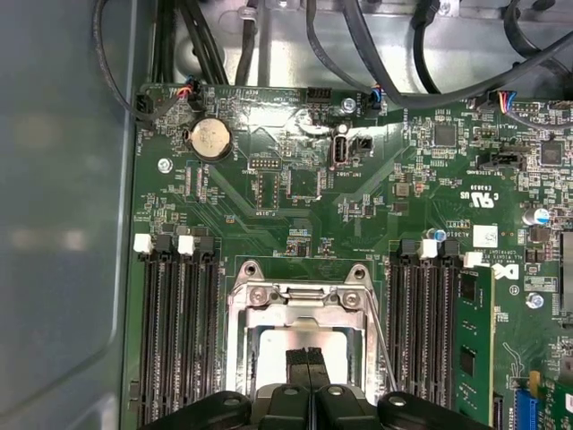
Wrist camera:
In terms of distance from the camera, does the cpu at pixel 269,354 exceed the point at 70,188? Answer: Yes.
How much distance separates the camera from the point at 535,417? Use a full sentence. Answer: The point at 535,417 lies at roughly 171 millimeters from the camera.
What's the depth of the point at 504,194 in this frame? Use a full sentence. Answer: The depth at the point at 504,194 is 186 millimeters.
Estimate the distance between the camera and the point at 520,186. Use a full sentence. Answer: The z-distance from the camera to the point at 520,186 is 187 millimeters.
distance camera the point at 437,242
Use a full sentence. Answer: Looking through the camera, the point at 437,242 is about 170 millimeters away.
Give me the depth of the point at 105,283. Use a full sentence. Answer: From the lens, the point at 105,283 is about 163 millimeters away.
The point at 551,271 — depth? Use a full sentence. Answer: The z-distance from the camera to the point at 551,271 is 185 millimeters.
